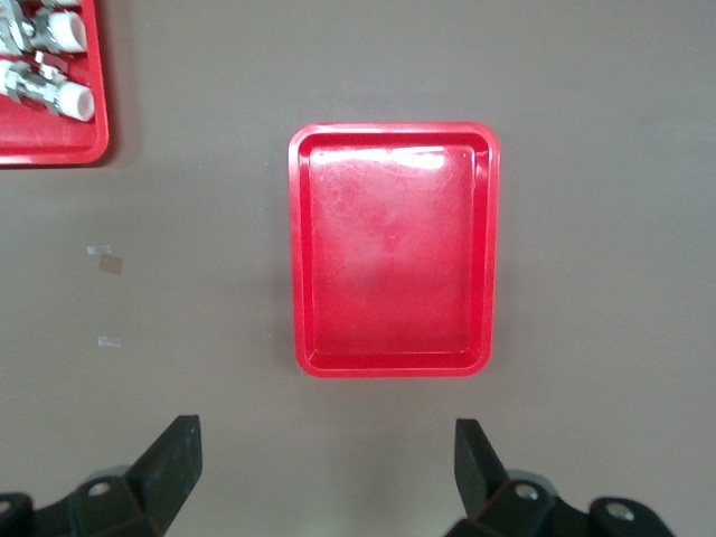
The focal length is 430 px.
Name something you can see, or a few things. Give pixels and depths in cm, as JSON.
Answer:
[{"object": "tray", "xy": [392, 250], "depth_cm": 58.7}]

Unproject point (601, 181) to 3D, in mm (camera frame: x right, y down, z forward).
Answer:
(320, -118, 573)

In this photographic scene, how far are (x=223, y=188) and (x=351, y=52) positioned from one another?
0.24 meters

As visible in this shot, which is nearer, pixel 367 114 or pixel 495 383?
pixel 367 114

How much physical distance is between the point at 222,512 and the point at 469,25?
2.541ft

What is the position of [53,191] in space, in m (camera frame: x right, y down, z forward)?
(-0.412, -0.105, 0.574)

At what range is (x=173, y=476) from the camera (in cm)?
12.9

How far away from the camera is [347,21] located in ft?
1.77

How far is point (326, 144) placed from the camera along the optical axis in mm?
556

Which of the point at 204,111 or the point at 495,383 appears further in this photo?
the point at 495,383

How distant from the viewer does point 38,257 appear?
1.936 ft

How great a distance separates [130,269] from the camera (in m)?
0.59

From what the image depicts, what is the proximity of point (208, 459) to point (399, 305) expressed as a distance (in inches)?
14.50

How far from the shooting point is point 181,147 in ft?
1.85

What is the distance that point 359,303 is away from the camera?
60.1 centimetres

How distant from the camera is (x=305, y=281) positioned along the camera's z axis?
57.4 centimetres

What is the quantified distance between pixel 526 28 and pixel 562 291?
1.136 feet
